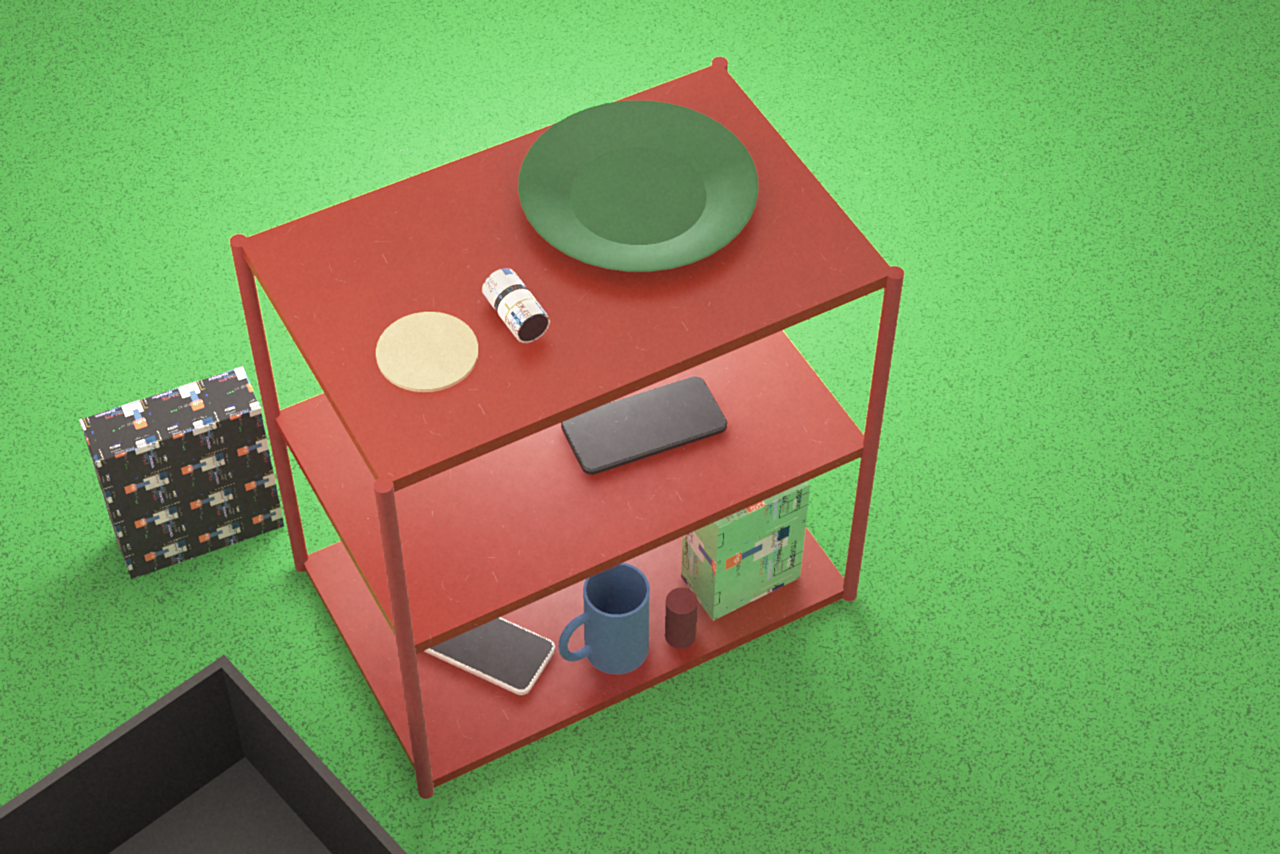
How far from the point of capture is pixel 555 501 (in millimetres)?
2093

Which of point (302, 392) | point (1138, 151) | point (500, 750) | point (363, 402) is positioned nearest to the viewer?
point (363, 402)

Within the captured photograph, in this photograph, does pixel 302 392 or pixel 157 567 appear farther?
pixel 302 392

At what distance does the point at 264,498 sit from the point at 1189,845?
3.321 feet

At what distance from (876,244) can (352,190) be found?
64.5 cm

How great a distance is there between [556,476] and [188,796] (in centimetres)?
49.1

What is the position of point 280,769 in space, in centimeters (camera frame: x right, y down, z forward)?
(-34.6, 33.0, 212.1)

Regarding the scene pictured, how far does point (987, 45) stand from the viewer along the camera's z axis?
2.89 meters

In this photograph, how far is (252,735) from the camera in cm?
213.5

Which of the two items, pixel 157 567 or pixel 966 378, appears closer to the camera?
pixel 157 567

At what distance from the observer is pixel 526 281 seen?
1938mm

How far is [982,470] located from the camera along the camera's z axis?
8.033 feet

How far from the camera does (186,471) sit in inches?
88.88

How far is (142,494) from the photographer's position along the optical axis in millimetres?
2255

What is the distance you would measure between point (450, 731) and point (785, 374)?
492mm

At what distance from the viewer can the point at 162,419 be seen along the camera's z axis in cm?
222.4

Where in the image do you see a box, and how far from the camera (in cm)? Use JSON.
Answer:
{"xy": [185, 471], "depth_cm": 225.7}

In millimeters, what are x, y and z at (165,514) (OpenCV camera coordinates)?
(-494, 91, 2293)

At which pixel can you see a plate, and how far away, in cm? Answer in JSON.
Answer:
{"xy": [638, 185], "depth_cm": 200.7}
